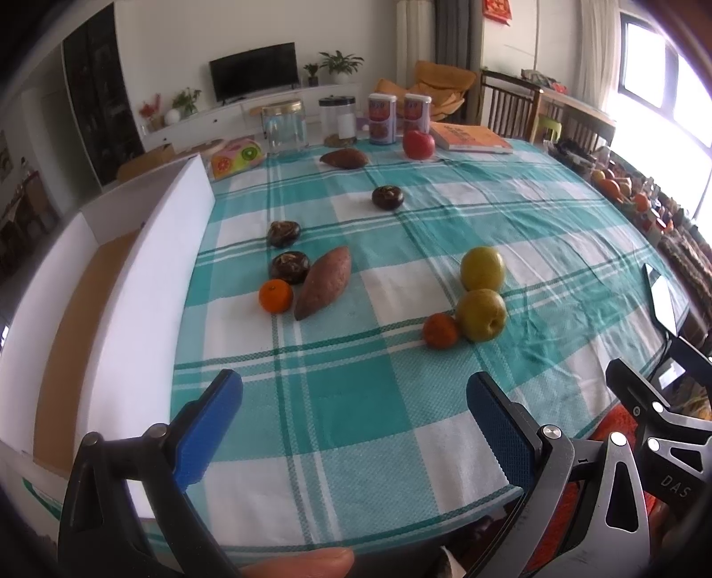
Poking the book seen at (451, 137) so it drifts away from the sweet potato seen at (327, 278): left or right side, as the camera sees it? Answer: left
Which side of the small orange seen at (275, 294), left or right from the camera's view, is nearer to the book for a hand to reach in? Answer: right
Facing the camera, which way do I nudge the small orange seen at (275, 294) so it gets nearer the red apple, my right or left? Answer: left
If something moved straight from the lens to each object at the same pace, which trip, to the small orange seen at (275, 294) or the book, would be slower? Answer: the book
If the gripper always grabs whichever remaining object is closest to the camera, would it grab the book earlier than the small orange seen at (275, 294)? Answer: no
